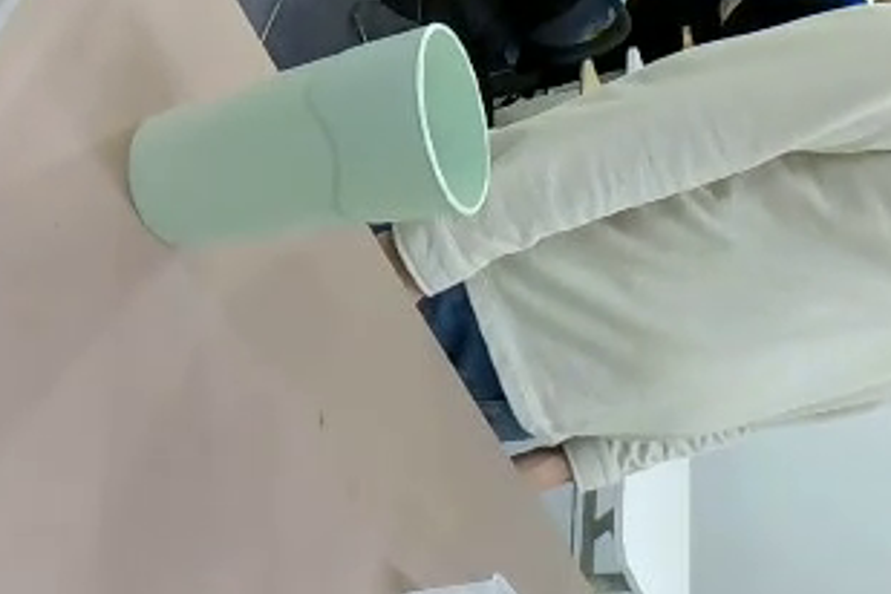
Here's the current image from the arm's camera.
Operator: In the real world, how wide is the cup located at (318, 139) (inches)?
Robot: 2.9 inches
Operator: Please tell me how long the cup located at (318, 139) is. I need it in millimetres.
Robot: 175 millimetres
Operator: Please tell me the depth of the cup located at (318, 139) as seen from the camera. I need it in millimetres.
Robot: 436 millimetres
